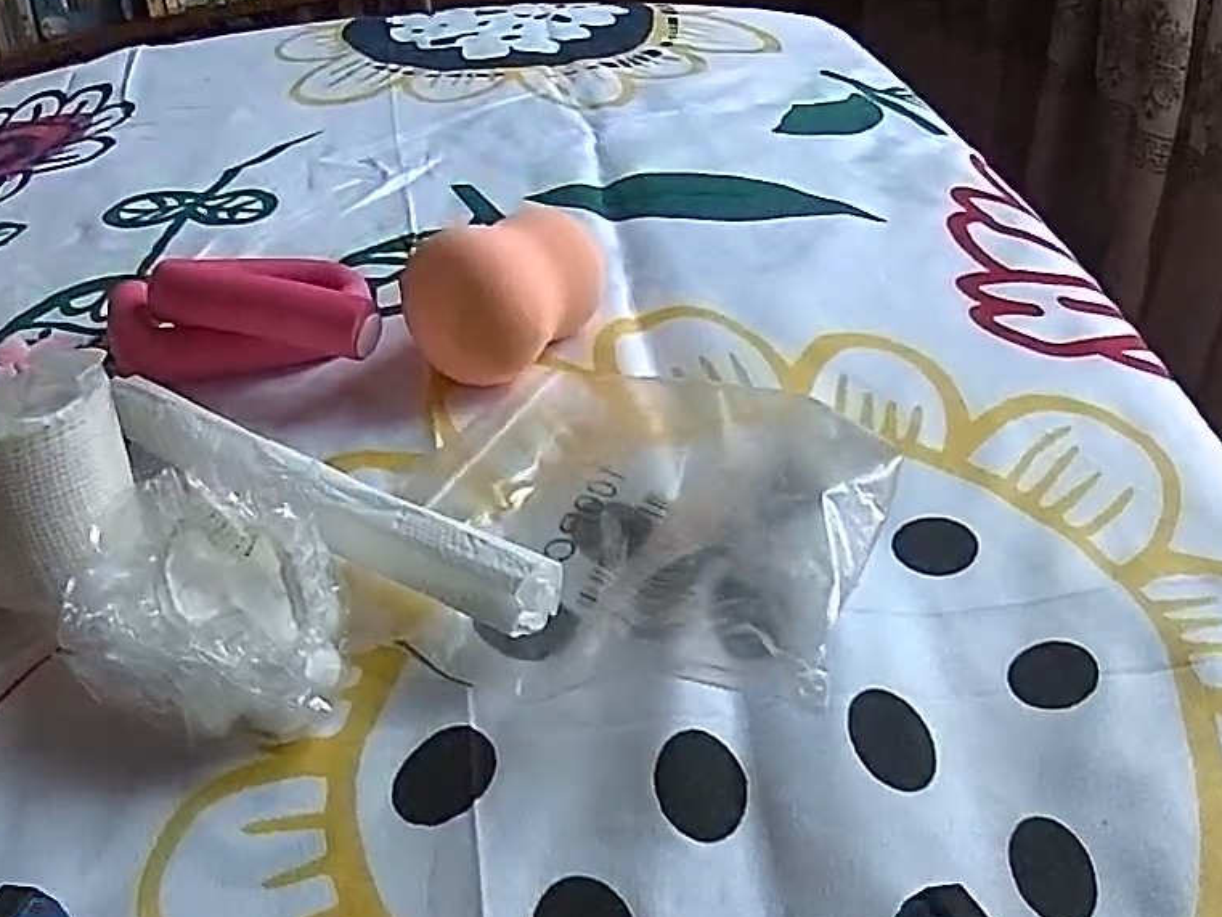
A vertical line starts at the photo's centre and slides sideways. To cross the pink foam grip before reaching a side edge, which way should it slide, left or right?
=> left
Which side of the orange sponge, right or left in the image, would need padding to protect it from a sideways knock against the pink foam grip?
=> left
